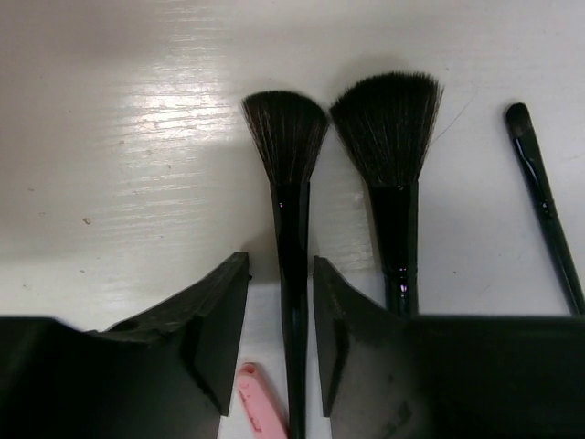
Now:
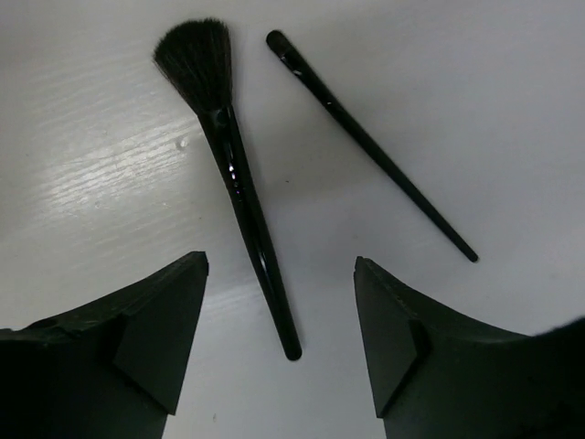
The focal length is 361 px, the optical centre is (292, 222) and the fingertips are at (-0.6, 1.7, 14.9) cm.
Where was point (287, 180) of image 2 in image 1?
[455, 271]
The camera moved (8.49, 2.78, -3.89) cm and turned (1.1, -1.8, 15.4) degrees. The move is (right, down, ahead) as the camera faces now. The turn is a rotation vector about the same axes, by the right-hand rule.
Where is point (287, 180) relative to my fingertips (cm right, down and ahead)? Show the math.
Match in image 1: (455, 271)
Lens distortion: small
With the camera's turn undone = (455, 271) rotated by (-1.1, 1.8, -15.4) degrees = (477, 231)
Disparity in x = 477 - 287 = 190 px
Pixels from centre = 477 - 292 = 185 px
Depth = (focal length · move right - pixels from centre · move ahead) / disparity = (361 · 8.49 - 185 · (-3.89)) / 190 = (3064.89 - (-719.65)) / 190 = 3784.54 / 190 = 19.9 cm
Right of the camera = (x - centre x) · depth / focal length = (287 - 292) · 19.9 / 361 = -0.3 cm
Down from the camera = (y - centre y) · depth / focal length = (180 - 222) · 19.9 / 361 = -2.3 cm
Offset = (right, down, depth) - fingertips = (-0.3, -2.3, 19.9) - (-0.6, 1.7, 14.9) = (0.3, -4.0, 5.0) cm
Between the fingers? no
